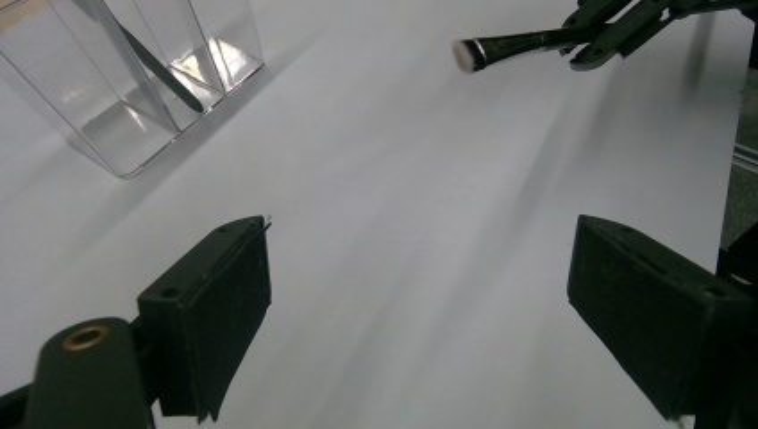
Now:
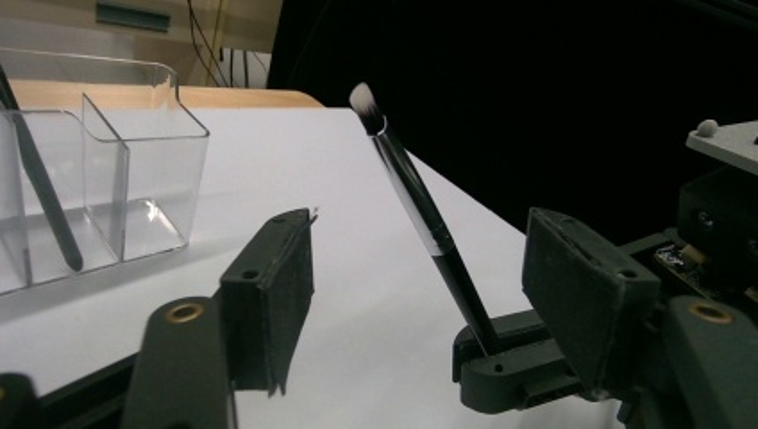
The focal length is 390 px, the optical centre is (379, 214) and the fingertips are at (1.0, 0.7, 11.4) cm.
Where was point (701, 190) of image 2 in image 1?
out of view
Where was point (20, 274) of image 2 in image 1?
[168, 126]
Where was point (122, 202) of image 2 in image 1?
[202, 44]
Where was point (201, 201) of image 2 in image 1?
[257, 18]
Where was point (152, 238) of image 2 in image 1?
[235, 68]
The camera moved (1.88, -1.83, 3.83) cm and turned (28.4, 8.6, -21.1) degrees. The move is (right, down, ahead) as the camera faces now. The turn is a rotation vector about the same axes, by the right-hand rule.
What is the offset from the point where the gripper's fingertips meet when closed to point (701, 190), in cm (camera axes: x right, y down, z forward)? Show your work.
Match in image 1: out of view, so can't triangulate
Depth ≈ 14.8 cm
Right of the camera ≈ 12.4 cm
Down from the camera ≈ -0.9 cm
From the fingertips = (right, down, depth) - fingertips = (12.4, -0.9, 14.8) - (1.0, 0.7, 11.4) = (11.4, -1.6, 3.4) cm
Between the fingers? no
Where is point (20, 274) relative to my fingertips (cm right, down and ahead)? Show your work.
Match in image 1: (168, 126)
Lens distortion: small
With the camera's turn undone = (168, 126) rotated by (-28.4, -8.6, 21.1) degrees = (109, 233)
Shift in x = 109 - 20 = 89 px
Pixels from centre = 109 - 379 = -270 px
Depth = (focal length * move right - pixels from centre * move ahead) / shift = (390 * 1.88 - (-270) * 3.83) / 89 = (733.2 - (-1034.1)) / 89 = 1767.3 / 89 = 19.9 cm
Right of the camera ≈ -18.6 cm
Down from the camera ≈ 3.1 cm
From the fingertips = (right, down, depth) - fingertips = (-18.6, 3.1, 19.9) - (1.0, 0.7, 11.4) = (-19.6, 2.4, 8.5) cm
Between the fingers? no
